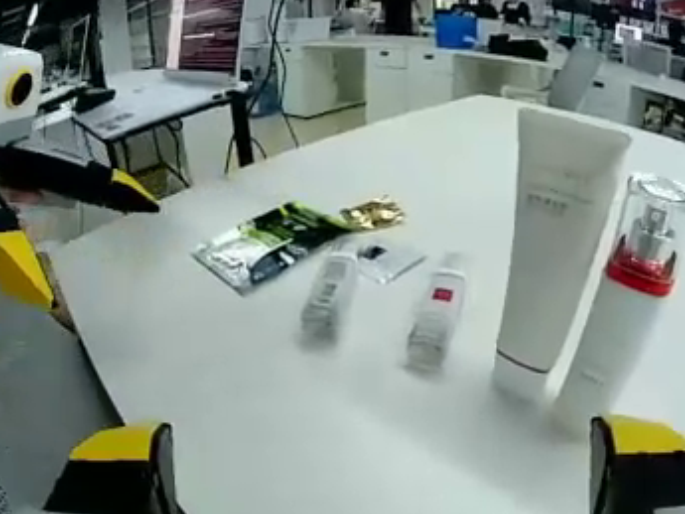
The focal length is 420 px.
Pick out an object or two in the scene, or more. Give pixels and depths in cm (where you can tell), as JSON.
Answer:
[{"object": "pump bottle", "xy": [628, 290], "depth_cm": 17.1}, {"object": "green sachet", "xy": [265, 241], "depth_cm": 46.6}, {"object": "tall white tube", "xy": [554, 247], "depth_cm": 20.3}, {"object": "clear sachet", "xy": [390, 258]}, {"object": "small gold sachet", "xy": [370, 213], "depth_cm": 51.3}]

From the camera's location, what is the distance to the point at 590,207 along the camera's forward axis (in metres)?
0.182

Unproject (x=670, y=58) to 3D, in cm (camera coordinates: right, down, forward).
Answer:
(258.7, -159.0, 231.1)

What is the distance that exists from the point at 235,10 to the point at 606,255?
2.196 ft

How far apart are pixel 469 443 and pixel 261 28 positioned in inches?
184.85

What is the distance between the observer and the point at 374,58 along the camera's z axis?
2941 millimetres

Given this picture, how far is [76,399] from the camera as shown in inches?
10.45

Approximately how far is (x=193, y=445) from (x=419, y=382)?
0.166 meters

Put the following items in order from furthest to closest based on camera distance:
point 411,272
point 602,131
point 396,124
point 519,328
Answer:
1. point 396,124
2. point 411,272
3. point 519,328
4. point 602,131

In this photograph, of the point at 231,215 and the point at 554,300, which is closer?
the point at 554,300

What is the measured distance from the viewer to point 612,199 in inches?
6.93

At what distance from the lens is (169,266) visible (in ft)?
1.460

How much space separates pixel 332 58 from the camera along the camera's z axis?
12.153 ft

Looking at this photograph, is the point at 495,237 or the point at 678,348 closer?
the point at 678,348

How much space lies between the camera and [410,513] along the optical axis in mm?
204

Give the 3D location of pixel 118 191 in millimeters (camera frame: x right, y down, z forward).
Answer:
(-177, -49, 294)

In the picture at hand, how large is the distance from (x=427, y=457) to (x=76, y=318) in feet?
1.190

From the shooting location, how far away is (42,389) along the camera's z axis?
9.23 inches
